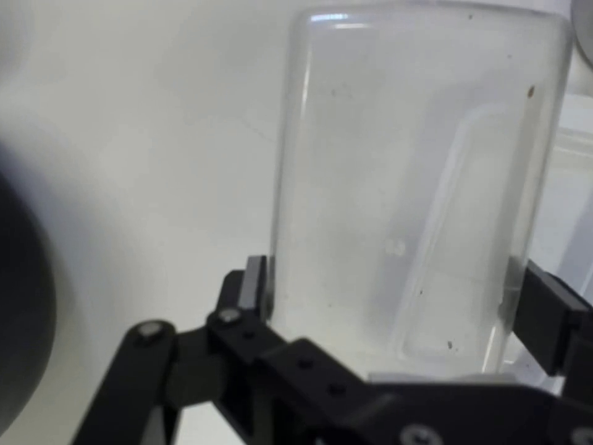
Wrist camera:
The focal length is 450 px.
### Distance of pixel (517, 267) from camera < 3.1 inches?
No.

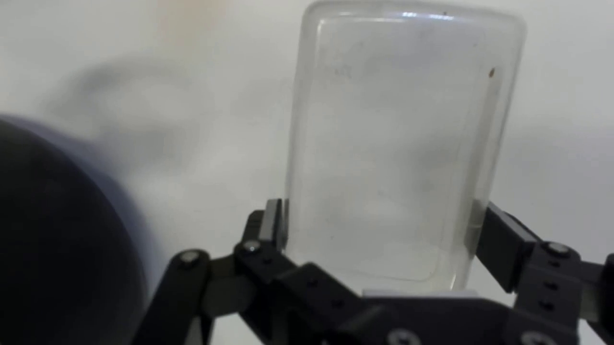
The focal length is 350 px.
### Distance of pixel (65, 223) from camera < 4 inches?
No.

